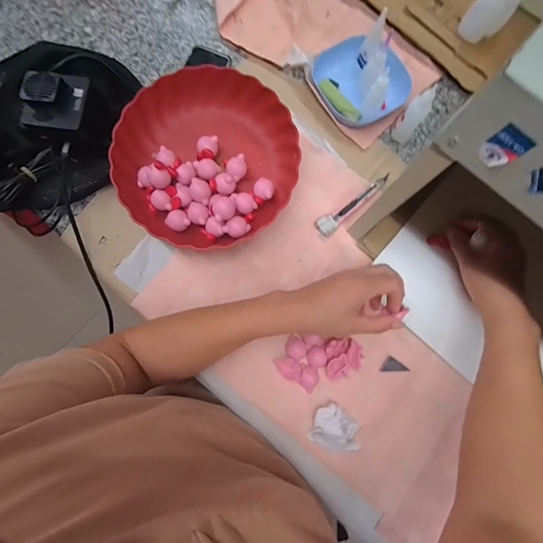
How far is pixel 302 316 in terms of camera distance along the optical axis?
29.9cm

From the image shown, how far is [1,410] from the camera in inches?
7.30

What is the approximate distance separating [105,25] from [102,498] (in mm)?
652

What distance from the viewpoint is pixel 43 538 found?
0.145 metres

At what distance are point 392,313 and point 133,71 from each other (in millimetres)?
529

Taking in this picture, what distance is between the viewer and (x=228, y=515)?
0.194m

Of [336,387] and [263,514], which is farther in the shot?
[336,387]

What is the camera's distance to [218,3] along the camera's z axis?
481 mm

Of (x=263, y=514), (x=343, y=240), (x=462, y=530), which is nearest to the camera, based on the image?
(x=263, y=514)

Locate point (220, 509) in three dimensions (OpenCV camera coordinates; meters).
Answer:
(-0.035, 0.164, 0.195)

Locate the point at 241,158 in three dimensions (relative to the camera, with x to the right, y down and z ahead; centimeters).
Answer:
(-4.1, -15.7, 39.3)

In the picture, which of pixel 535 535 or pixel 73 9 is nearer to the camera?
pixel 535 535

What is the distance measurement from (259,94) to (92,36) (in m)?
0.332

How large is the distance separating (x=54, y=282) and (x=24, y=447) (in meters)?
0.457

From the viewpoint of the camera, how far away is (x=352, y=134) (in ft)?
1.466

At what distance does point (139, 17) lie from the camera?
0.478 m

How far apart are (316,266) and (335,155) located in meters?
0.178

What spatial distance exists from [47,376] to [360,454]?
0.353 meters

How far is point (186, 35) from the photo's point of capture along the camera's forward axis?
0.477 m

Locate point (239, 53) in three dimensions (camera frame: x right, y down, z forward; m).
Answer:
(-0.053, -0.360, 0.467)

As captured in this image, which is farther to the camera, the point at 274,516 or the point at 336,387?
the point at 336,387

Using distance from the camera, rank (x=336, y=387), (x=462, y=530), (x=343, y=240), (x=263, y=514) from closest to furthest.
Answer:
(x=263, y=514) → (x=462, y=530) → (x=336, y=387) → (x=343, y=240)

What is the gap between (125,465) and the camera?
200 millimetres
